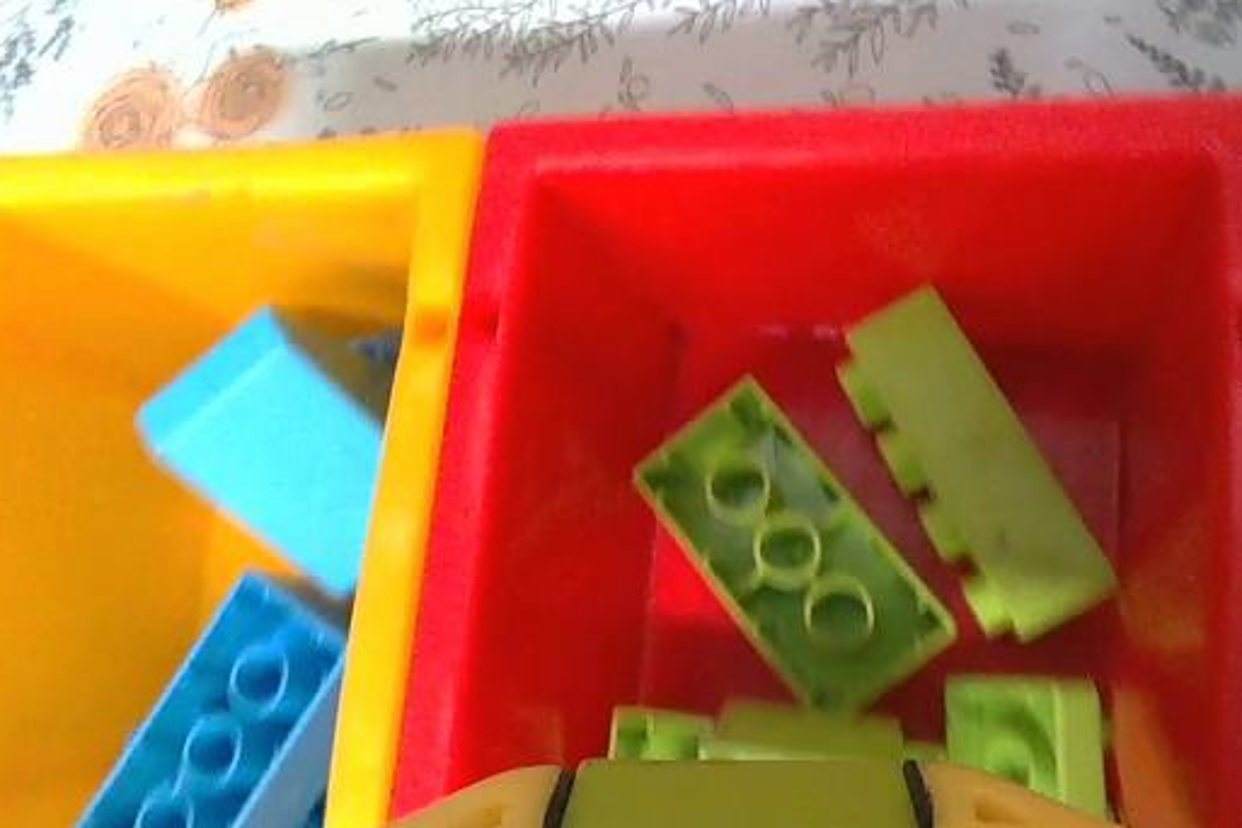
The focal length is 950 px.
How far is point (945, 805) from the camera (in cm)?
8.0
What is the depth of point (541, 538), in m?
0.161
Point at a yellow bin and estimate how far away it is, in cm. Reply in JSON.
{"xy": [93, 272], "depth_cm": 20.1}
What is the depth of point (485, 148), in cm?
15.4
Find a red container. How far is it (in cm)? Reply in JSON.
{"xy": [1105, 240], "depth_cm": 15.2}
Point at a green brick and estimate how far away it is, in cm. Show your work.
Location: (797, 562)
Endpoints: (685, 429), (896, 682)
Span in the image = sqrt((896 - 685)^2 + (682 - 429)^2) = 329 px
Real span: about 6.4 cm
Depth = focal length * real span / span in the image = 950 * 6.4 / 329 = 18.5 cm
